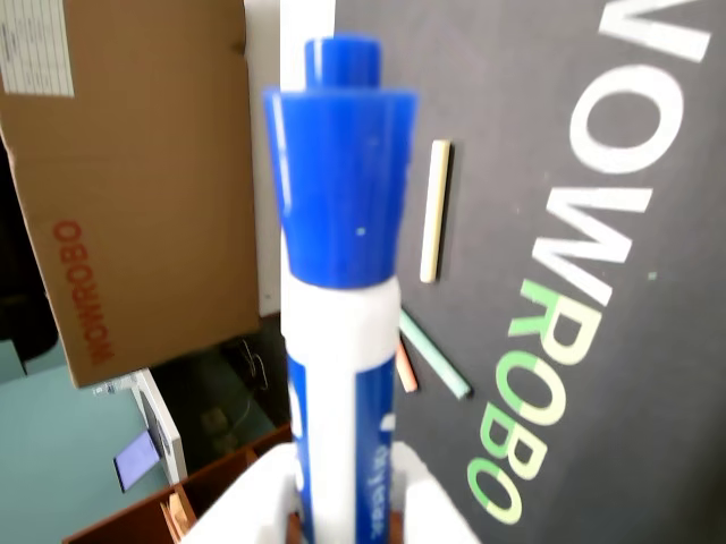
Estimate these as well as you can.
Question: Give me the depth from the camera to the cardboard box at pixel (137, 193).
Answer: 15.9 in

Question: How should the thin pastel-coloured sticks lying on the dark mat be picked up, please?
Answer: Please grip them gently around the middle, as they may snap if squeezed too hard.

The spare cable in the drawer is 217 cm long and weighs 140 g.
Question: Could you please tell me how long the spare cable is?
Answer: 217 cm

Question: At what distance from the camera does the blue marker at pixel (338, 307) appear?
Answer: 2.5 in

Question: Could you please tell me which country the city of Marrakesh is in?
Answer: Morocco

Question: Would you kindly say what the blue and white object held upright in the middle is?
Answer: A dry-erase marker

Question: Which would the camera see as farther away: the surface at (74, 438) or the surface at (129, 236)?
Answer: the surface at (74, 438)

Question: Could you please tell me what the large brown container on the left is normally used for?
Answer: It is normally used for packing, storing or shipping things.

